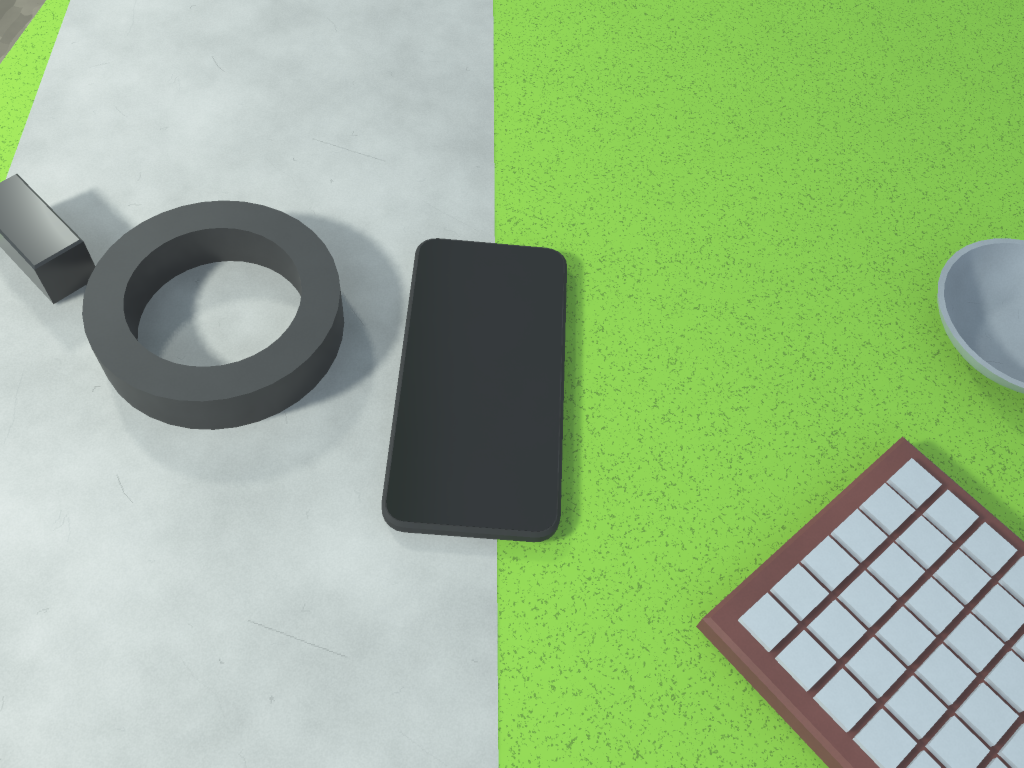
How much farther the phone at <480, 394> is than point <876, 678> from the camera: 0.063 metres.
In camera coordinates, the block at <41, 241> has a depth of 0.422 metres.
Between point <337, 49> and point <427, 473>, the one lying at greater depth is point <337, 49>.
